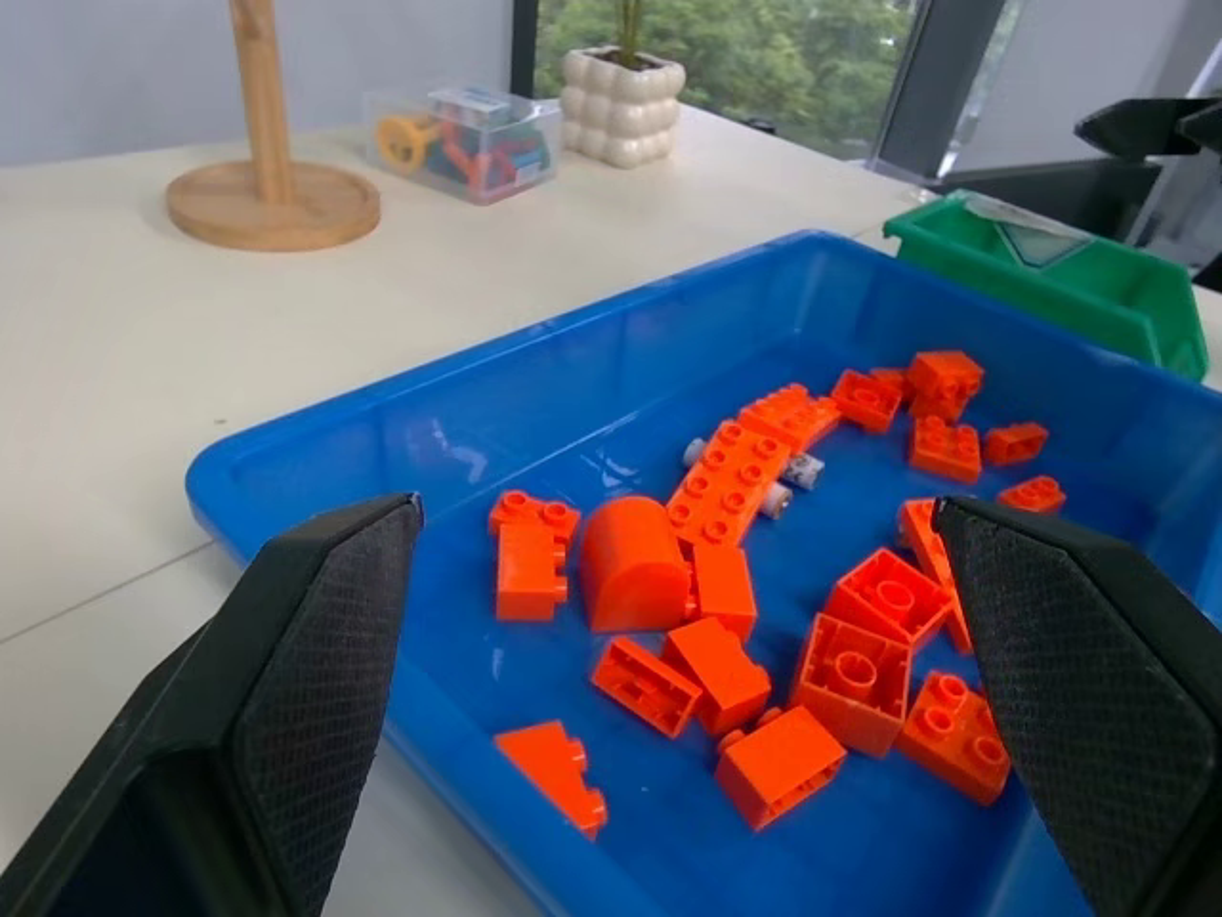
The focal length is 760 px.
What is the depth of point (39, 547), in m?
0.25
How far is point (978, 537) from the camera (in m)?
0.09
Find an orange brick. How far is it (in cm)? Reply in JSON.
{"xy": [697, 648], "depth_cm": 23.2}
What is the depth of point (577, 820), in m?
0.19
